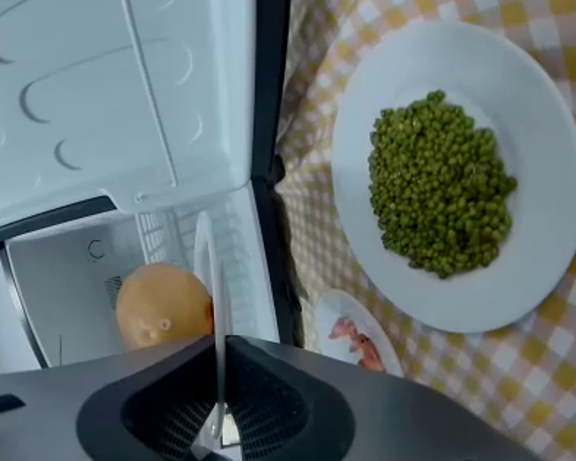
the orange food at (159, 306) observed depth: 97 mm
the spot at pixel (191, 128) observed depth: 178 mm
the spot at pixel (182, 357) observed depth: 78 mm
the spot at pixel (141, 147) observed depth: 170 mm
the spot at pixel (113, 109) observed depth: 130 mm
